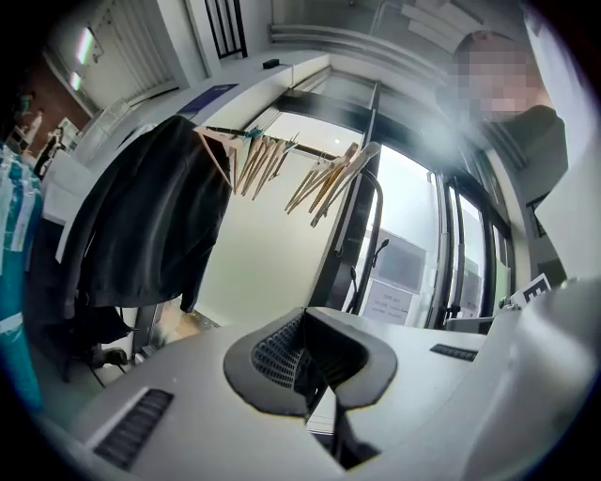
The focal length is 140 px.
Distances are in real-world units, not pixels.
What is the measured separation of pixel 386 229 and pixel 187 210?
1.004 m

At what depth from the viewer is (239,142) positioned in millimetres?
479

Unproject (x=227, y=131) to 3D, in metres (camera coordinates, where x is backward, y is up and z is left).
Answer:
(-0.513, 0.497, 0.341)

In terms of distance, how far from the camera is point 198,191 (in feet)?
1.514

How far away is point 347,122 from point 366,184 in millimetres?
807

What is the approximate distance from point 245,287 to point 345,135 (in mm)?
1432

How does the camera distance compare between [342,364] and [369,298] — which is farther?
[369,298]

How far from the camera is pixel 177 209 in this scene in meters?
0.403

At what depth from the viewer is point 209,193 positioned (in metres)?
0.513

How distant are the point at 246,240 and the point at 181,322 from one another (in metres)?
1.076

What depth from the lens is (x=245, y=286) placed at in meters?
0.675

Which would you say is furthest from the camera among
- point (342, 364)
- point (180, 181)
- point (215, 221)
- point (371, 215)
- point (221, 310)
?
point (371, 215)

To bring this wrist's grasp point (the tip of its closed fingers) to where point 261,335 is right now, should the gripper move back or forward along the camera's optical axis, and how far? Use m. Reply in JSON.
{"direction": "back", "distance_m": 0.043}

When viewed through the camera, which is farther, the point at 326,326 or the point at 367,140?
the point at 367,140

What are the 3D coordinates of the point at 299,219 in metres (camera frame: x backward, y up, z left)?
(-0.776, 0.115, 0.017)

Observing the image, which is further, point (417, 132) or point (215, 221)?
point (417, 132)

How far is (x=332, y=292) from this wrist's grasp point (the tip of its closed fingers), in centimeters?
60.1

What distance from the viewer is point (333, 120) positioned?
43.19 inches

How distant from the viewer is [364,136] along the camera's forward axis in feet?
2.987

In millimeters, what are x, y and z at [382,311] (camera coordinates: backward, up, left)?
(-659, -386, -434)

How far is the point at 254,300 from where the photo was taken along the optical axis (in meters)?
0.662

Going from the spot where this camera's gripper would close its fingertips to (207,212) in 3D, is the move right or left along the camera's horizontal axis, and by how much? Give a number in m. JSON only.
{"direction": "left", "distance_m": 0.400}

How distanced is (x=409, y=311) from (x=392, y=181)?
2.893ft

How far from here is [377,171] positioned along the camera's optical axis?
902 millimetres

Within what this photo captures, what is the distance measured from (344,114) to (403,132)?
0.614 metres

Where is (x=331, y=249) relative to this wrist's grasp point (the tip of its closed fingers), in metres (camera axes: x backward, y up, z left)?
(-0.549, 0.009, -0.128)

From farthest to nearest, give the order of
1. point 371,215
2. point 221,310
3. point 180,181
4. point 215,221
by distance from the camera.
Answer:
point 371,215
point 221,310
point 215,221
point 180,181
